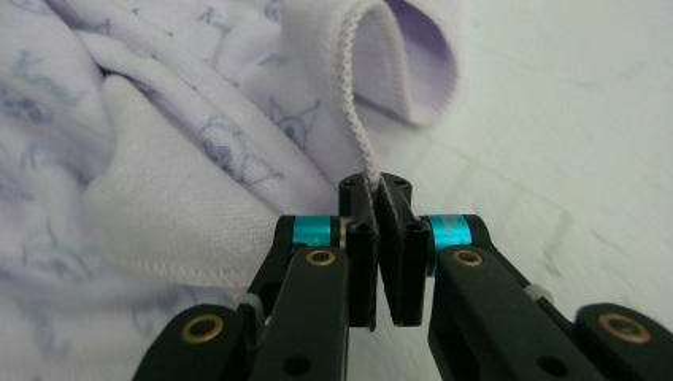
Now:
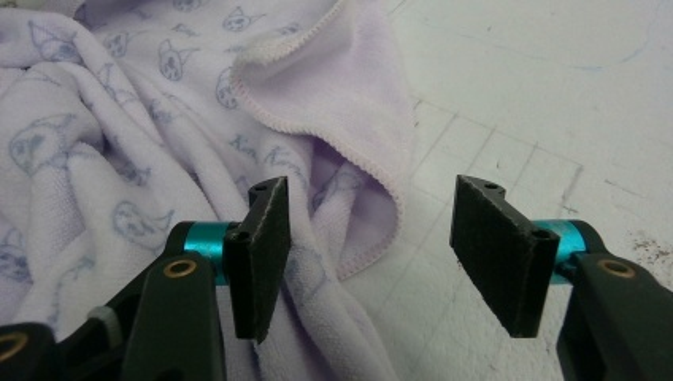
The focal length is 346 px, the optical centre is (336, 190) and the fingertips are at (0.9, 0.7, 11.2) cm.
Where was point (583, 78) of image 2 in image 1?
[578, 96]
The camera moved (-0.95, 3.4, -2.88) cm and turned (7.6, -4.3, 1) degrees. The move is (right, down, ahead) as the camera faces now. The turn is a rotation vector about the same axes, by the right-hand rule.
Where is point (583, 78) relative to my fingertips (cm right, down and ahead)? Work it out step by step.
Match in image 1: (578, 96)
Lens distortion: small
Without the rotation = (578, 96) rotated by (-7.6, 4.3, -1) degrees = (610, 135)
Parallax in y = 135 - 78 = 57 px
Pixels from centre = 135 - 190 = -55 px
Depth = (focal length · move down - pixels from centre · move ahead) / parallax = (346 · 3.4 - (-55) · (-2.88)) / 57 = (1176.4 - 158.4) / 57 = 1018 / 57 = 17.9 cm
Right of the camera = (x - centre x) · depth / focal length = (583 - 336) · 17.9 / 346 = 12.8 cm
Down from the camera = (y - centre y) · depth / focal length = (78 - 190) · 17.9 / 346 = -5.8 cm
From the fingertips = (right, down, depth) - fingertips = (12.8, -5.8, 17.9) - (0.9, 0.7, 11.2) = (11.9, -6.5, 6.7) cm
Between the fingers? no
